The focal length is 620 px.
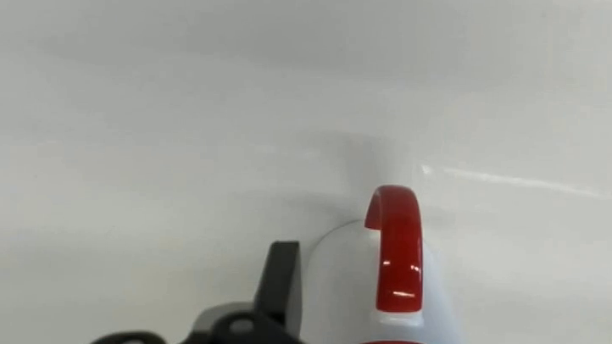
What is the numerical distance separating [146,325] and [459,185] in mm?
200

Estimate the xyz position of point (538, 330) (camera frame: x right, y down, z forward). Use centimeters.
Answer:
(13.7, 9.4, 35.6)

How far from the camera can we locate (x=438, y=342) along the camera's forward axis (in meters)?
0.23

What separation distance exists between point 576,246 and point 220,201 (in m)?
0.20

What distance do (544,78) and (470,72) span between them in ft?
0.12

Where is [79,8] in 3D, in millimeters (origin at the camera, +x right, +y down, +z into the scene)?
(-103, -75, 295)

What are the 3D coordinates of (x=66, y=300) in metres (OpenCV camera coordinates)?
(-0.137, 0.074, 0.368)

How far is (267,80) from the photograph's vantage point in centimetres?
30.4

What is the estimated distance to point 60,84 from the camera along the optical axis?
12.27 inches

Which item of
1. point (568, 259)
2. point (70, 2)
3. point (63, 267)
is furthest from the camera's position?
point (63, 267)

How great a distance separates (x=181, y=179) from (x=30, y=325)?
139 millimetres

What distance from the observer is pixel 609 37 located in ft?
0.93

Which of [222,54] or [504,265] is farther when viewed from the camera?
[504,265]

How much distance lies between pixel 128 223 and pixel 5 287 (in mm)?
87

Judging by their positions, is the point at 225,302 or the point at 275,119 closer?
the point at 275,119

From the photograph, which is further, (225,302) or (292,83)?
(225,302)

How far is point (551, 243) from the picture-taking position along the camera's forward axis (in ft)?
1.09

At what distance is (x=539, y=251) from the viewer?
1.098 feet

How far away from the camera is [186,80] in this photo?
30.6cm

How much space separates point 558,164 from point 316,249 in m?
0.14

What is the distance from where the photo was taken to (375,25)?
0.29m

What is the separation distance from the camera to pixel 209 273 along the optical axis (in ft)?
1.16

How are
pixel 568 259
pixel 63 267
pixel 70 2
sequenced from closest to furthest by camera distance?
1. pixel 70 2
2. pixel 568 259
3. pixel 63 267
